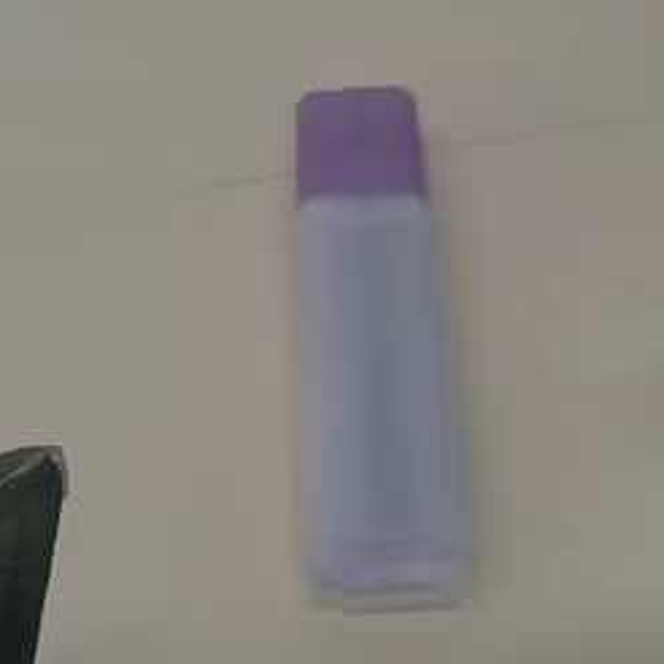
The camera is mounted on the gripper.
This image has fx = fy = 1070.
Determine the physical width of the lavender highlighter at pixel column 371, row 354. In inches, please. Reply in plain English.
The true width of the lavender highlighter at pixel column 371, row 354 is 1.1 in.

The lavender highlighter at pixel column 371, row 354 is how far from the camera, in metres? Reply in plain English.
The lavender highlighter at pixel column 371, row 354 is at a depth of 0.193 m.

